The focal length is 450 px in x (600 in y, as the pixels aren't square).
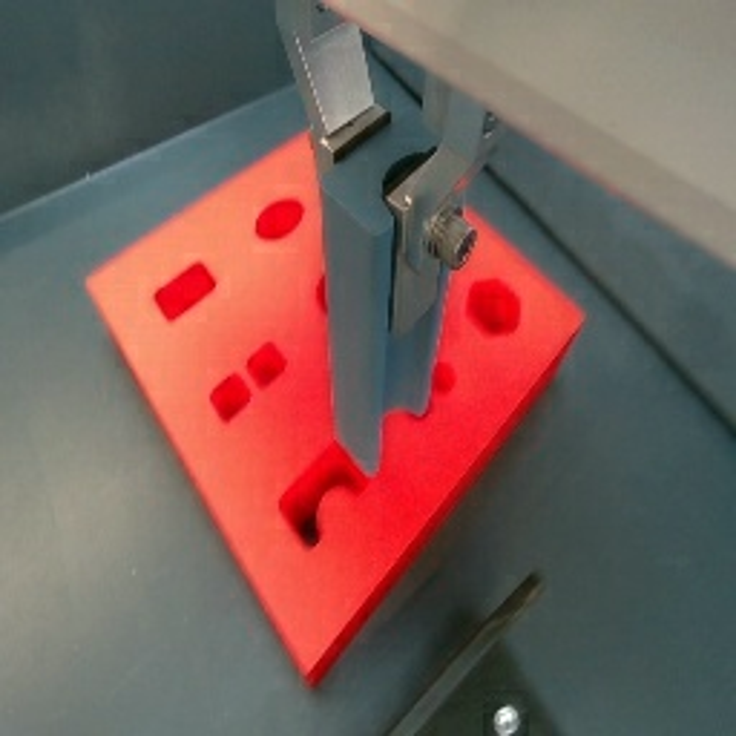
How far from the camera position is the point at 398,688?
0.24 metres

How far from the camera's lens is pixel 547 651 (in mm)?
247

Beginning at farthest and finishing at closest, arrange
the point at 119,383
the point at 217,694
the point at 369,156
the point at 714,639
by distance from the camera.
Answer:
the point at 119,383, the point at 714,639, the point at 217,694, the point at 369,156

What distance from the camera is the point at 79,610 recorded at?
0.25 m

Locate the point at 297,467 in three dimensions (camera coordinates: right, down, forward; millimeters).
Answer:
(-32, 39, 235)

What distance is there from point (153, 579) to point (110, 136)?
301mm

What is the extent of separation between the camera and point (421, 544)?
0.835 ft

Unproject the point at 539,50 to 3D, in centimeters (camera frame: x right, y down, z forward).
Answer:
(2.7, -3.6, 6.7)

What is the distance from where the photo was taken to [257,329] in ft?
0.89

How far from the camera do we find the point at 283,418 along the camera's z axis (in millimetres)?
247

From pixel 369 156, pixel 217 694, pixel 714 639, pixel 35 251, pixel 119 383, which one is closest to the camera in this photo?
pixel 369 156

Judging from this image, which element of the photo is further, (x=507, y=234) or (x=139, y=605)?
(x=507, y=234)

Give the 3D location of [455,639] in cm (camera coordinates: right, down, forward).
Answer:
(5.3, 11.3, 24.8)

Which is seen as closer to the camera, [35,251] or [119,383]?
[119,383]

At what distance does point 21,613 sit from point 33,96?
0.968ft

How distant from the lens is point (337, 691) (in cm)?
23.5

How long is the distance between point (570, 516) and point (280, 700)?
19.1 centimetres

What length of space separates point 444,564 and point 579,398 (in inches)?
5.47

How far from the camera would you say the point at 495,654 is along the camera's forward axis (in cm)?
23.9

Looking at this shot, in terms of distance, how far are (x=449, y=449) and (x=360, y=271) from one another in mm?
139

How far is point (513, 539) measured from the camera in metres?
0.27

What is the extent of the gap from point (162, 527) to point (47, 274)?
0.645 ft

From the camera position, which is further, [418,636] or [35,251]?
[35,251]
